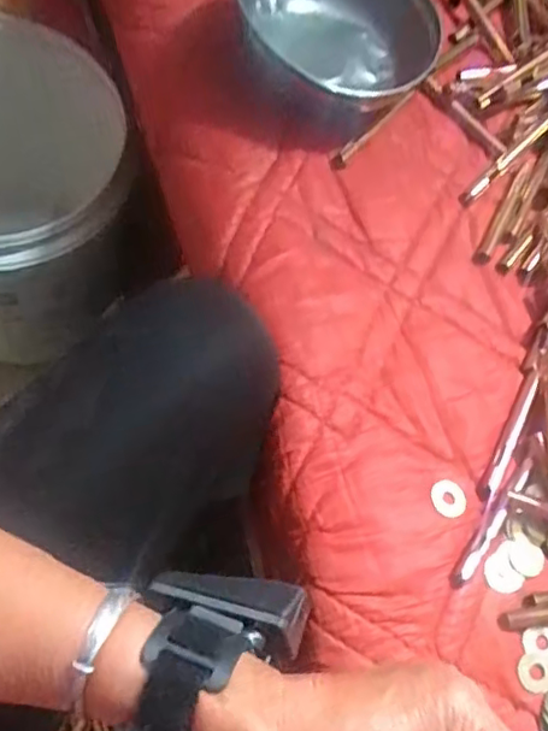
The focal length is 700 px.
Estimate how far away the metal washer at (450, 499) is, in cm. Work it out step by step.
Edge pixels: (448, 479), (448, 519)
True span ≈ 2.3 cm
Apparent span = 519 − 479 = 40 px
Distance = focal length × true span / apparent span = 700 × 2.3 / 40 = 40.2 cm
